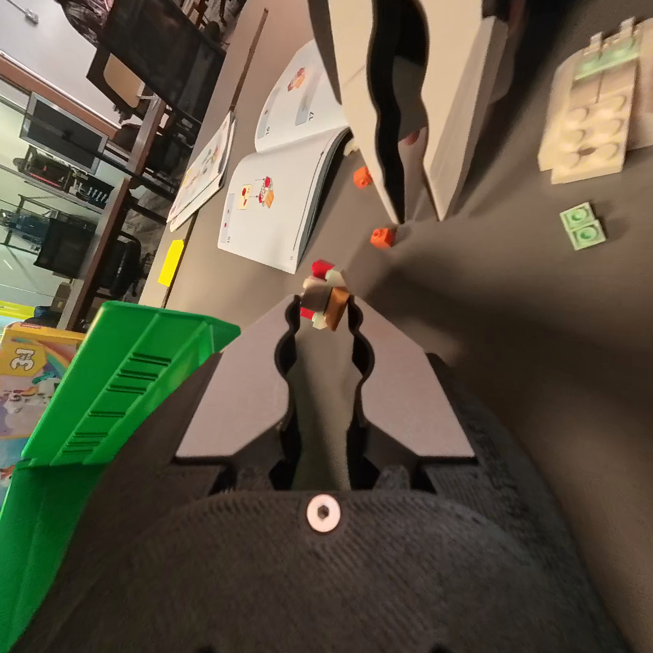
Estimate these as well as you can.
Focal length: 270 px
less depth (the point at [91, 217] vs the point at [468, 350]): point at [468, 350]
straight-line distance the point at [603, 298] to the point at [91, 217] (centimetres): 668.3
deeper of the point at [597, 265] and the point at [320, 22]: point at [320, 22]
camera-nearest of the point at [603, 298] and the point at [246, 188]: point at [603, 298]
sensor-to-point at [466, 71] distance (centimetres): 9.5
